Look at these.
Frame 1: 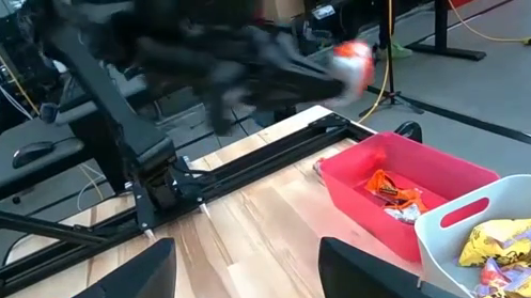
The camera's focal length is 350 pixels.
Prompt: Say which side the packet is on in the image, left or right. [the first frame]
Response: right

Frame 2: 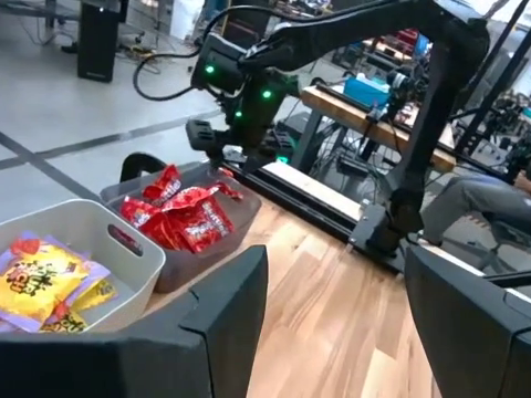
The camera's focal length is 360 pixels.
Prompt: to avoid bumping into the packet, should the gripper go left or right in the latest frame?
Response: right

